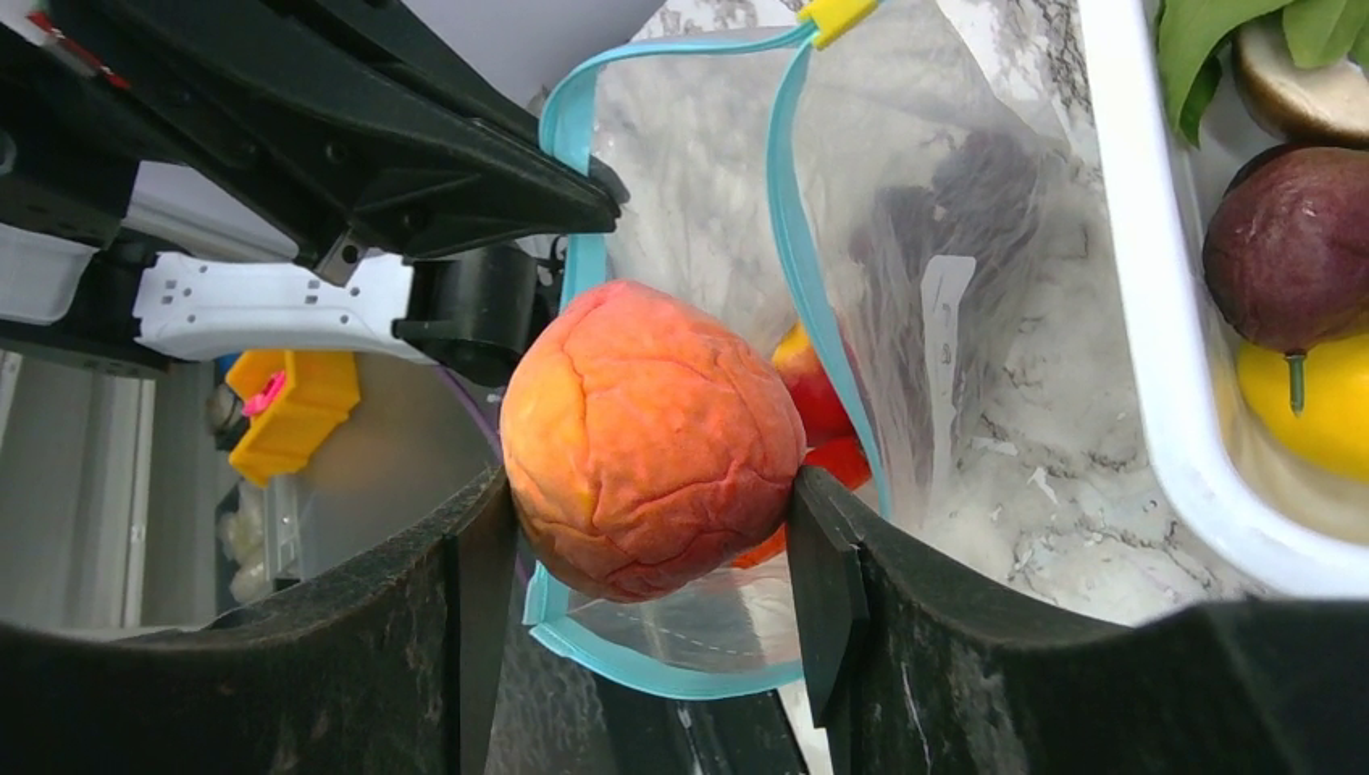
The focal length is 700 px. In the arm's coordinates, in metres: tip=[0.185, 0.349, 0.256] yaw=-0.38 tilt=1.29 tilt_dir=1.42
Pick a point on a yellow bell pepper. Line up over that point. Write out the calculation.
Yellow bell pepper: at (1324, 435)
Spot straight below the gripper: (657, 478)
Error right in the image ~ 0.129 m
Error up in the image ~ 0.029 m
Image right, in the arm's axes = (cos(yaw), sin(yaw)) = (cos(-0.38), sin(-0.38)) = (0.929, -0.371)
Image up, in the arm's axes = (-sin(yaw), cos(yaw)) = (0.371, 0.929)
Move = error right * image right + error up * image up = 0.129 * (0.929, -0.371) + 0.029 * (0.371, 0.929) = (0.131, -0.021) m
Target = tip + move = (0.185, 0.349) + (0.131, -0.021) = (0.316, 0.328) m
Length of the move = sqrt(0.131**2 + (-0.021)**2) = 0.133 m
Lined up already (within 0.02 m)? 0.133 >= 0.02, so no
